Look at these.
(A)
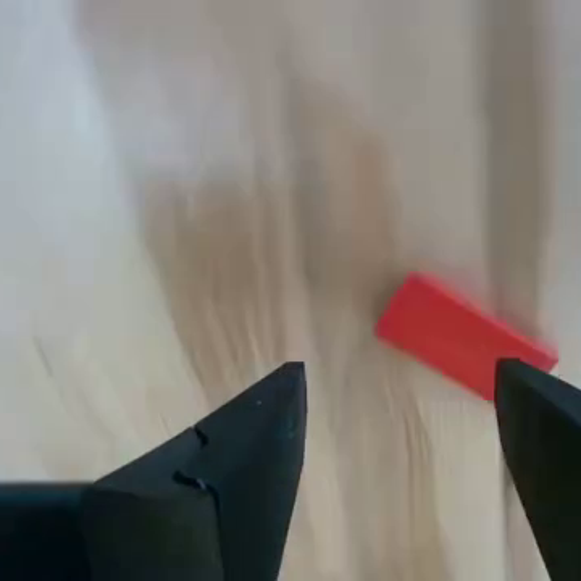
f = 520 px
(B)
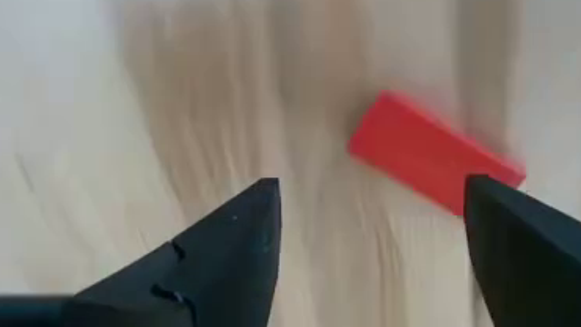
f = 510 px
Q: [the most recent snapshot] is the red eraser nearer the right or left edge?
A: right
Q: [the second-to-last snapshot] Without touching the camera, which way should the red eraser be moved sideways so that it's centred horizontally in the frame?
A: left
